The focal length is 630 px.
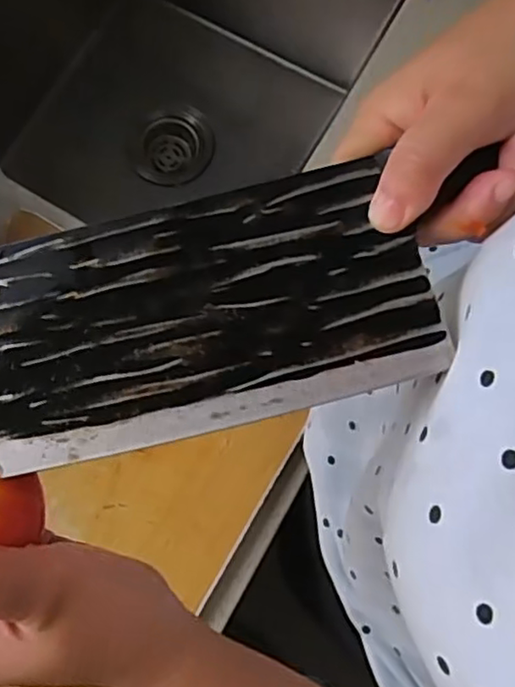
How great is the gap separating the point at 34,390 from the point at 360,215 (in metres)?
0.14

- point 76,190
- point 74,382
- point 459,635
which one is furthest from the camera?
point 76,190

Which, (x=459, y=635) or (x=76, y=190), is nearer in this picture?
(x=459, y=635)

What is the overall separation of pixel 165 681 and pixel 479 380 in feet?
0.49

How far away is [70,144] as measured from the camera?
29.63 inches

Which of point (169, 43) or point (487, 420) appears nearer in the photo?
point (487, 420)

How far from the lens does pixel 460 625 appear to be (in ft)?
0.67

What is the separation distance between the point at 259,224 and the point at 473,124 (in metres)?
0.08

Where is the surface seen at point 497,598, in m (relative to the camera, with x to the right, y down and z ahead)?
(0.064, 0.068, 0.194)

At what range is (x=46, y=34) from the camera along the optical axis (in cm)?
88.8

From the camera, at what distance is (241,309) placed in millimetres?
238

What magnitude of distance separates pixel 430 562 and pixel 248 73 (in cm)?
74.0

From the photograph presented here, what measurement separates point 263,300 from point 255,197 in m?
0.04

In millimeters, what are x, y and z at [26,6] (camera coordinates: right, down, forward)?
(-339, -497, 845)

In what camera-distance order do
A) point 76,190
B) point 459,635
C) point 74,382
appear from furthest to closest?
point 76,190 → point 74,382 → point 459,635

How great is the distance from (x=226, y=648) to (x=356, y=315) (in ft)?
0.45

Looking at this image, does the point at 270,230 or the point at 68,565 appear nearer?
the point at 68,565

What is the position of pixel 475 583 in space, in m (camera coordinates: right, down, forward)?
(0.060, 0.066, 0.199)

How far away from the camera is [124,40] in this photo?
2.815ft

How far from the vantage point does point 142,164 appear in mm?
745

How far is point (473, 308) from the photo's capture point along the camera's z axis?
9.17 inches

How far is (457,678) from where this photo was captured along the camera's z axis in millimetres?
206

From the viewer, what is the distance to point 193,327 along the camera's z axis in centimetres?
23.5
